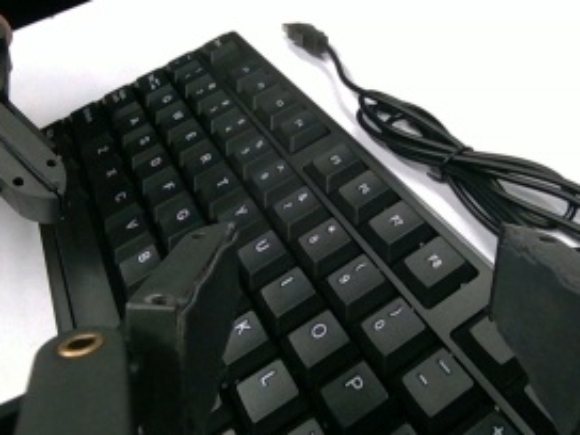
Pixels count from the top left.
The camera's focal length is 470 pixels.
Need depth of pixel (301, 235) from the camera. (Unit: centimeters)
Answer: That's 16.1 centimeters.
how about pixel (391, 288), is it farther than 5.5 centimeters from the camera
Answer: Yes
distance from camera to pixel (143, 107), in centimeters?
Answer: 24.1 centimeters, roughly.
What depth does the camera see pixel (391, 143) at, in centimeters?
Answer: Close to 19.2 centimeters.
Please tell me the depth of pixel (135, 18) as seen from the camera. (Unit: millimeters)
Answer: Roughly 356 millimeters from the viewpoint.
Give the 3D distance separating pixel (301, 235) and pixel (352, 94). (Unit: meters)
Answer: They're about 0.104 meters apart.
